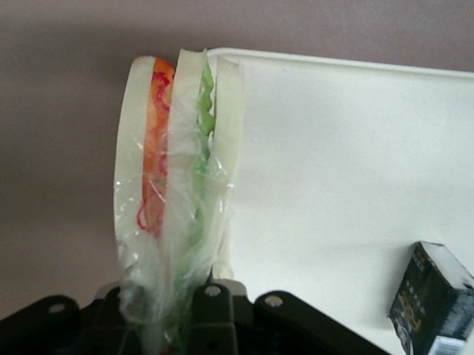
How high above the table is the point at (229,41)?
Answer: 0 millimeters
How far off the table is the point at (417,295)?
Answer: 29 millimeters
